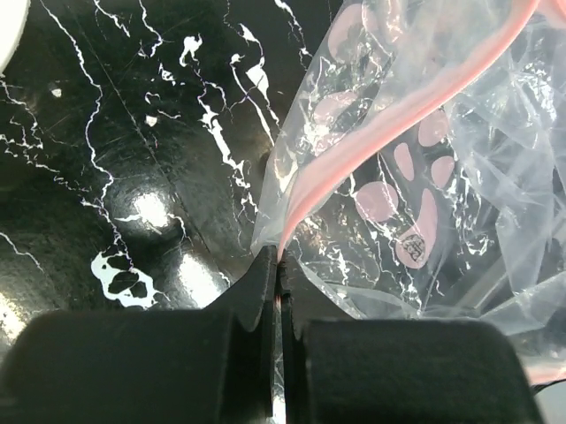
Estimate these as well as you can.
Q1. how far away is point <74, 263> from the camera in this shot
Round it. Don't use digits.
A1. seven inches

Q2. Estimate depth: point <26, 74>. Round it. Don't use digits.
A2. seven inches

Q3. Now find how far point <78, 181> is from point <176, 300>. Round it. Don't use digits.
A3. four inches

